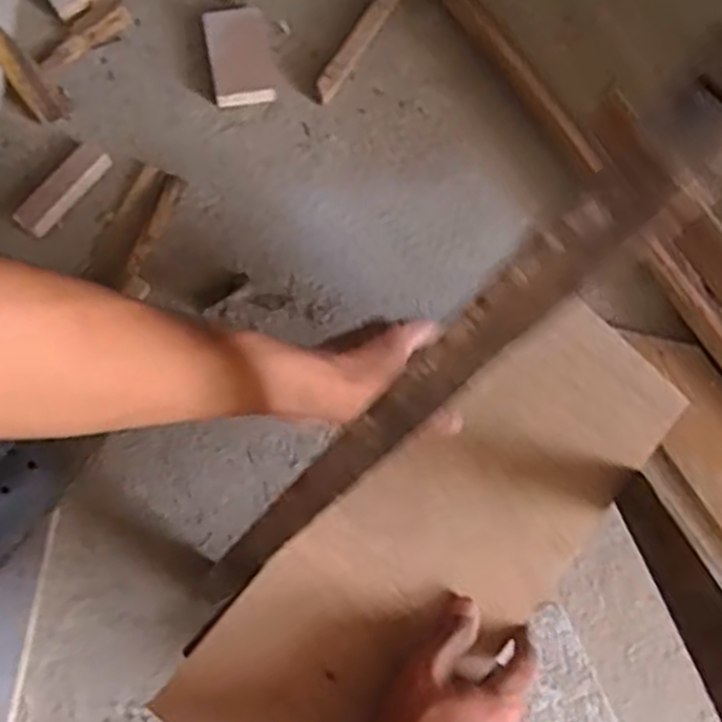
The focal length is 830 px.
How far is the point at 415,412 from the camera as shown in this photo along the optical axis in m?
0.323

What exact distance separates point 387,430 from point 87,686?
47.6 centimetres

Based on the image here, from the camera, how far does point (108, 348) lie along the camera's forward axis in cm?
34.4

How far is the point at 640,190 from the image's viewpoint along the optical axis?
0.677ft

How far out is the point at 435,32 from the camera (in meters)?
0.868

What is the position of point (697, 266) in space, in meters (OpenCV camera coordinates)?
(0.308, -0.086, 0.785)

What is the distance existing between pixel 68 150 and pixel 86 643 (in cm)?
45.8

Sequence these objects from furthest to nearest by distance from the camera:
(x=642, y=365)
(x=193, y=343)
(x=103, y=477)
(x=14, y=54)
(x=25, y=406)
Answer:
1. (x=14, y=54)
2. (x=103, y=477)
3. (x=642, y=365)
4. (x=193, y=343)
5. (x=25, y=406)

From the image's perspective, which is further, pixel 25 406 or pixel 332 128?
pixel 332 128

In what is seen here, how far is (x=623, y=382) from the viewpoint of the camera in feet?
2.022

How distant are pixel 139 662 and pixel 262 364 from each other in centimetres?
38.1

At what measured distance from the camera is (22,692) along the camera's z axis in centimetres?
67.0

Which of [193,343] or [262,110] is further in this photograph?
[262,110]

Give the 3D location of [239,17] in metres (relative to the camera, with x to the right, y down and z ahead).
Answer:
(-0.124, -0.344, 0.841)

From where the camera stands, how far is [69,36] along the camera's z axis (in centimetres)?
82.3

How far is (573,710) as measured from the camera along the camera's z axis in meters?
0.636

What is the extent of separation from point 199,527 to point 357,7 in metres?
0.539

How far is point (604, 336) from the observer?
0.625m

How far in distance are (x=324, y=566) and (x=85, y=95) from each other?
0.541 m

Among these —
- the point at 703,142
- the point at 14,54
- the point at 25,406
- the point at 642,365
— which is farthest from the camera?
the point at 14,54

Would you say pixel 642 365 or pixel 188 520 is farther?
pixel 188 520

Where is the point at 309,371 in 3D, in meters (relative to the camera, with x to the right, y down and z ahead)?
(-0.029, 0.006, 0.451)

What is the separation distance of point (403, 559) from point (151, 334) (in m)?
0.269
